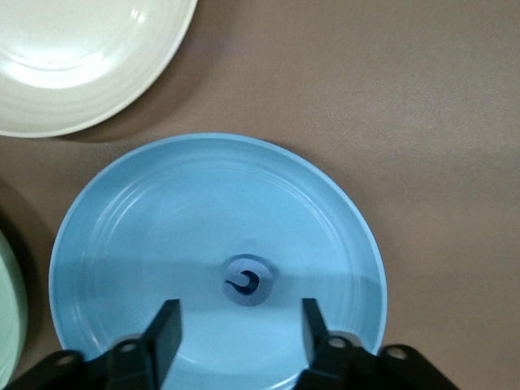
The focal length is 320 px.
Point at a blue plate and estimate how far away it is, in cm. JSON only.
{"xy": [146, 244], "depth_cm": 19.4}
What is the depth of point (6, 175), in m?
0.201
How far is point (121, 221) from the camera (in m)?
0.188
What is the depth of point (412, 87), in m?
0.180
